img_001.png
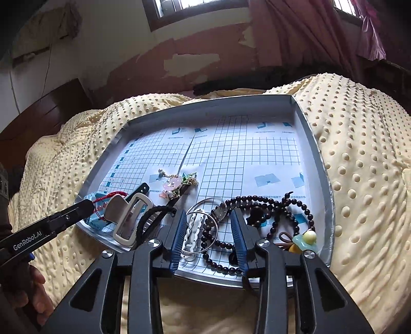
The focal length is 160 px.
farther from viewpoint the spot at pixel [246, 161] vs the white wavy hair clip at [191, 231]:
The spot at pixel [246, 161].
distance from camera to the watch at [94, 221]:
6.6 inches.
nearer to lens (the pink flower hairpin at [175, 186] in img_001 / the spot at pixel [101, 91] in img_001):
The pink flower hairpin at [175, 186] in img_001.
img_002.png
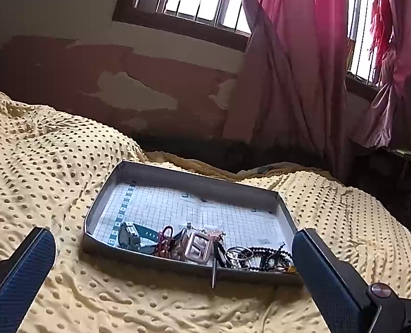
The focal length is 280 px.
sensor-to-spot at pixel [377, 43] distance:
53.3 inches.
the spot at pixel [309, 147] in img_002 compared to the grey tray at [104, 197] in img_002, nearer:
The grey tray at [104, 197] in img_002.
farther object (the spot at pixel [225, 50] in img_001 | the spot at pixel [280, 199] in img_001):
The spot at pixel [225, 50] in img_001.
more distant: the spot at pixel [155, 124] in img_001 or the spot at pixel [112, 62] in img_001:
The spot at pixel [112, 62] in img_001.
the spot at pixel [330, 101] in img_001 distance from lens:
7.8 inches.
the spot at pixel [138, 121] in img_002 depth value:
50.8 inches.
